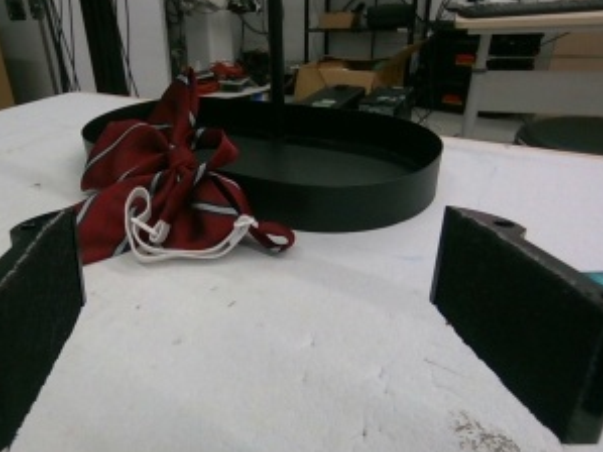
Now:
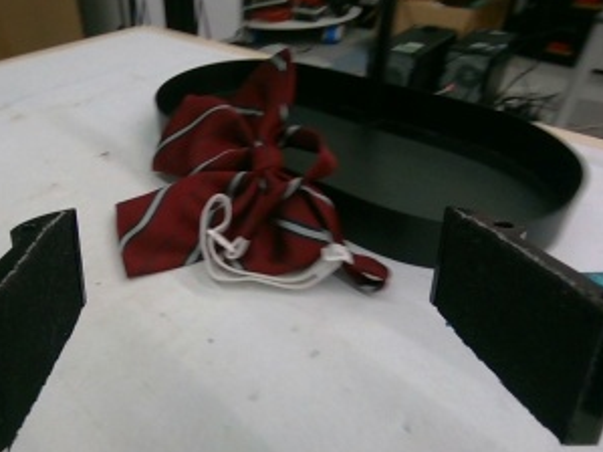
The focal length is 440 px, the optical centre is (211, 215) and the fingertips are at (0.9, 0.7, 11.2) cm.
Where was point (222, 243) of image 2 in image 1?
[145, 228]
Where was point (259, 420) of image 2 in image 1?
[183, 357]
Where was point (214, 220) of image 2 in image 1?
[137, 211]
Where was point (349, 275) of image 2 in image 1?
[259, 241]
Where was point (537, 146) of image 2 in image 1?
[413, 139]
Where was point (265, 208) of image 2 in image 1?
[180, 194]
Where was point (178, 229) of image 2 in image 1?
[106, 226]
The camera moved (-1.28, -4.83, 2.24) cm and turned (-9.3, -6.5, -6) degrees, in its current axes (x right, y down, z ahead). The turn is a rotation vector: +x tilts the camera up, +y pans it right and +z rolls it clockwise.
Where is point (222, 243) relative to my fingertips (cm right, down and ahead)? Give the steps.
In image 1: (145, 228)
Lens distortion: small
Corrected for the turn = (145, 228) rotated by (9.3, 6.5, 6) degrees = (198, 152)
Parallax in y = 152 − 243 = -91 px
Pixels from centre = 152 − 215 = -63 px
Depth = (focal length × move down − pixels from centre × move ahead) ÷ parallax = (440 × (-4.83) − (-63) × 2.24) ÷ (-91) = (-2125.2 − (-141.12)) ÷ (-91) = -1984.08 ÷ (-91) = 21.8 cm
Right of the camera = (x − centre x) × depth ÷ focal length = (222 − 211) × 21.8 ÷ 440 = 0.5 cm
Down from the camera = (y − centre y) × depth ÷ focal length = (243 − 215) × 21.8 ÷ 440 = 1.4 cm
Offset = (right, down, depth) − fingertips = (0.5, 1.4, 21.8) − (0.9, 0.7, 11.2) = (-0.4, 0.7, 10.6) cm
Is that point where the fingertips would close? no
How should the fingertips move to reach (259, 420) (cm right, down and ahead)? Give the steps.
In image 1: (183, 357)
Lens distortion: small
Corrected for the turn = (183, 357) rotated by (9.3, 6.5, 6) degrees = (223, 280)
Parallax in y = 280 − 420 = -140 px
Pixels from centre = 280 − 215 = 65 px
Depth = (focal length × move down − pixels from centre × move ahead) ÷ parallax = (440 × (-4.83) − 65 × 2.24) ÷ (-140) = (-2125.2 − 145.6) ÷ (-140) = -2270.8 ÷ (-140) = 16.2 cm
Right of the camera = (x − centre x) × depth ÷ focal length = (259 − 211) × 16.2 ÷ 440 = 1.8 cm
Down from the camera = (y − centre y) × depth ÷ focal length = (420 − 215) × 16.2 ÷ 440 = 7.5 cm
Offset = (right, down, depth) − fingertips = (1.8, 7.5, 16.2) − (0.9, 0.7, 11.2) = (0.9, 6.8, 5.0) cm
Is that point where the fingertips would close? no
